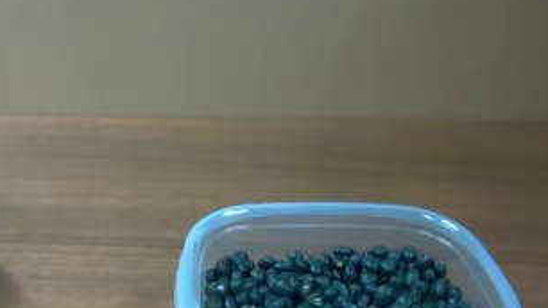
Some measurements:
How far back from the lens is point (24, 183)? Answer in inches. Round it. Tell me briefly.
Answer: Depth: 19 inches.
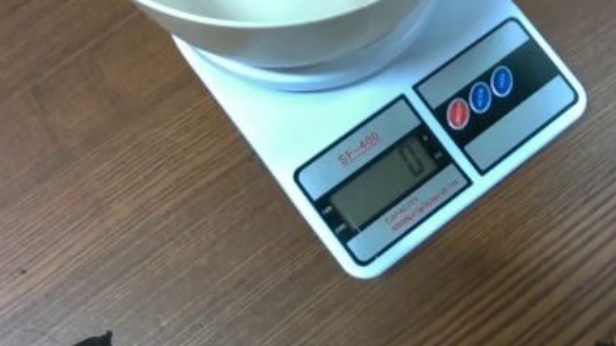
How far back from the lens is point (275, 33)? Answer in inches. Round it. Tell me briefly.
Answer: Depth: 7 inches.
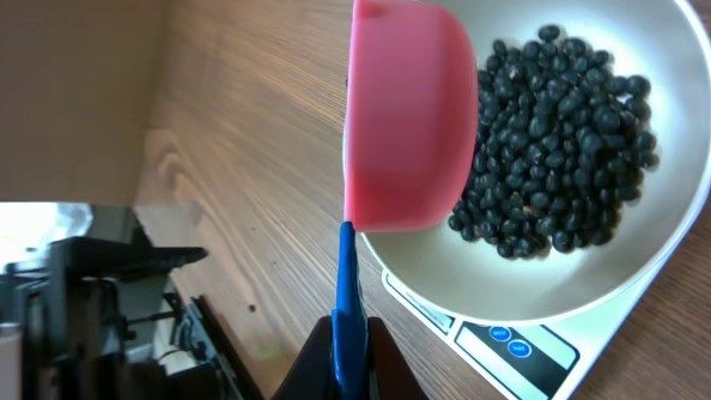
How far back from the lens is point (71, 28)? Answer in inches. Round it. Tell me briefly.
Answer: Depth: 26 inches.
